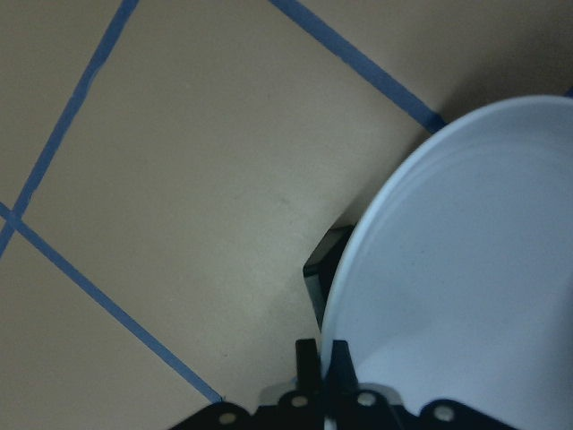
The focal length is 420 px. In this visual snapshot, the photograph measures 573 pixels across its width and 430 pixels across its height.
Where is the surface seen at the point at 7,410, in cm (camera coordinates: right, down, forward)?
(-23.6, 16.3, 34.6)

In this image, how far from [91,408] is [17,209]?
6.46 inches

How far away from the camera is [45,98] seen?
0.923ft

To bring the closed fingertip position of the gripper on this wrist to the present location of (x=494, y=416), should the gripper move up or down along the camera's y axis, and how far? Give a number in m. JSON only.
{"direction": "down", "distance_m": 0.044}

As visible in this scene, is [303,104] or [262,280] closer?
[303,104]

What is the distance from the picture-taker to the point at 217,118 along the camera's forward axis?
0.256m

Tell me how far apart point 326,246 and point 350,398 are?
0.101m

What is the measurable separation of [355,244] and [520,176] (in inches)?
3.69

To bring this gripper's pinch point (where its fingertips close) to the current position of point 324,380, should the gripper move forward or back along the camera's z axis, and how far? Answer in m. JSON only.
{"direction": "back", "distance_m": 0.020}

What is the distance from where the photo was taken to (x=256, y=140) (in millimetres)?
253

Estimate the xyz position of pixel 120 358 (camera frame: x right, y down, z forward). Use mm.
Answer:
(-126, 106, 309)

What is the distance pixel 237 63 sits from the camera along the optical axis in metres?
0.246

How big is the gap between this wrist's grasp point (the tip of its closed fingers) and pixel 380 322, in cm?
5.0

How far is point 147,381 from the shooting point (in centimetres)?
30.8

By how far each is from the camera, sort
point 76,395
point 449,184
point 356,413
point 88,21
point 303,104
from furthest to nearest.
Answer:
point 76,395
point 88,21
point 303,104
point 449,184
point 356,413

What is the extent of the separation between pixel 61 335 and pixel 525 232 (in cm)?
32.3

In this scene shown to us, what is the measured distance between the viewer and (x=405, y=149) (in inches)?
9.21

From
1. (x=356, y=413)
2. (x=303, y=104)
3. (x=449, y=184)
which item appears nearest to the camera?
(x=356, y=413)

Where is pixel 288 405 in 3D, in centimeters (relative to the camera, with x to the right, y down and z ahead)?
(0.0, 5.1, 11.2)

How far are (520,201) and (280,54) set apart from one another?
15.0 centimetres

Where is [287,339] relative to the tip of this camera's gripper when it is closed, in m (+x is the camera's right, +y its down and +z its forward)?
(-0.013, 0.024, 0.114)

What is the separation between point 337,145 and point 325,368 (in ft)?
0.454

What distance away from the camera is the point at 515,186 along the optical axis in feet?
0.644

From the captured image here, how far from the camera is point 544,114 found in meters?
0.175

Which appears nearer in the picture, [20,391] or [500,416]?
[500,416]

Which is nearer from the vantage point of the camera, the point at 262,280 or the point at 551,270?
the point at 551,270

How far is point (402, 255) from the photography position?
197mm
